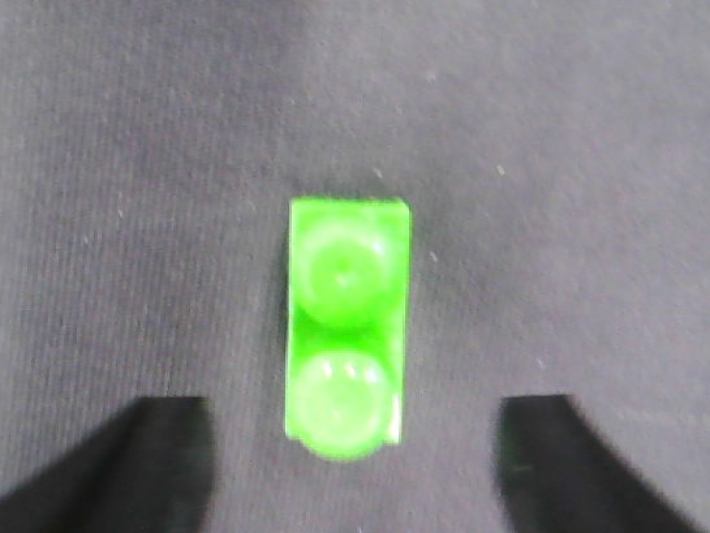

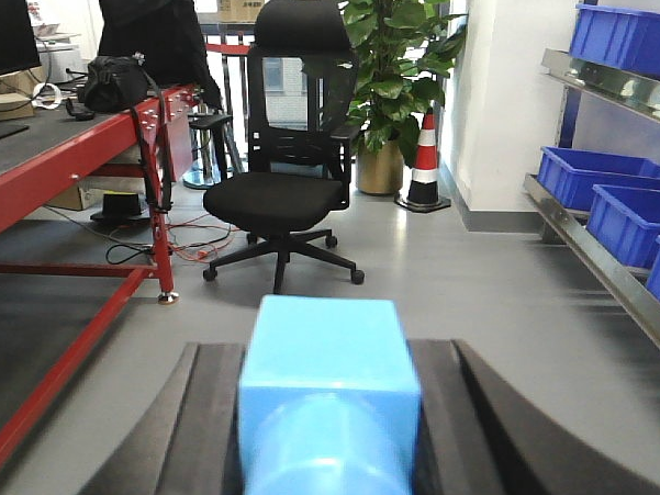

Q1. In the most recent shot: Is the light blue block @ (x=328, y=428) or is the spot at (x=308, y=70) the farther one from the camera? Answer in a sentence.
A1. The spot at (x=308, y=70) is further.

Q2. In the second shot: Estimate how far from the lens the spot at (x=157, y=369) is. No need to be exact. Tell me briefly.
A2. Somewhere near 68 inches.

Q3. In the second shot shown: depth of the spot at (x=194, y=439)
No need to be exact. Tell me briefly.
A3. Close to 3 inches.

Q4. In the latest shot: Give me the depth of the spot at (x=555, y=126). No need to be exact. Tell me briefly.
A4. Somewhere near 92 inches.

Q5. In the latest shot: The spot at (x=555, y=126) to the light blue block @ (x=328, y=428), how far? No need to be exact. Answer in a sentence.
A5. They're about 99 inches apart.

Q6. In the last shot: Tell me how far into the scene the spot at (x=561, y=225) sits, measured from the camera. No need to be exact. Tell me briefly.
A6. Maybe 79 inches.

